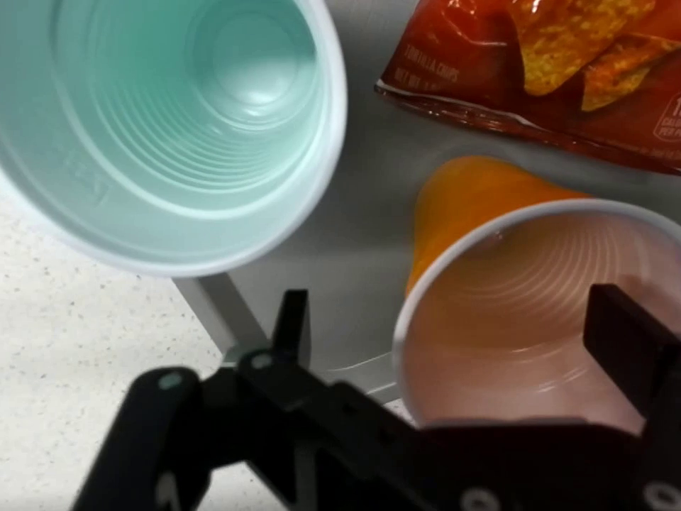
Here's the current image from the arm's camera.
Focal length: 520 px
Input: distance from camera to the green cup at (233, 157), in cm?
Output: 20.3
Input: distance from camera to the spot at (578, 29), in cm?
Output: 17.4
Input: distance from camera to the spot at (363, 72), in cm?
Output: 22.8
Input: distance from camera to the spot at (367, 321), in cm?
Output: 28.2
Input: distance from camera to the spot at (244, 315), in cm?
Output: 27.9
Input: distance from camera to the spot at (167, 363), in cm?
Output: 30.1
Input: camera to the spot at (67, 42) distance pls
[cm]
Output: 14.8
